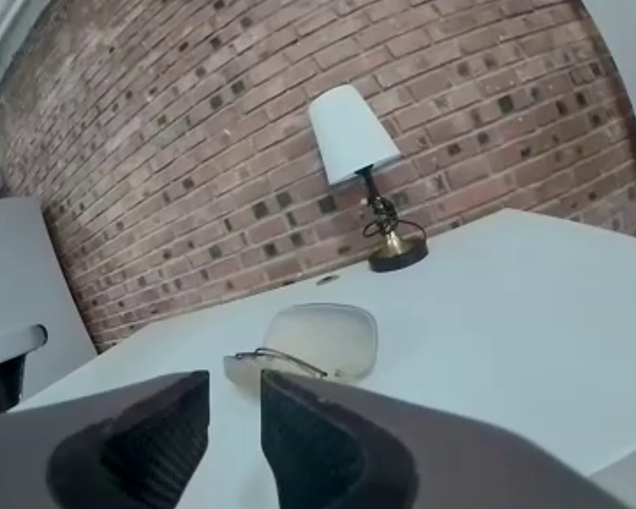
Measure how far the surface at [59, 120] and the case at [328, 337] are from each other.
1.376 meters.

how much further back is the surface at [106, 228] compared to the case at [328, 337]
0.541 meters.

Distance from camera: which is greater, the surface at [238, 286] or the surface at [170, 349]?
The surface at [238, 286].

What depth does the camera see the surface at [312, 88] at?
0.639 meters.

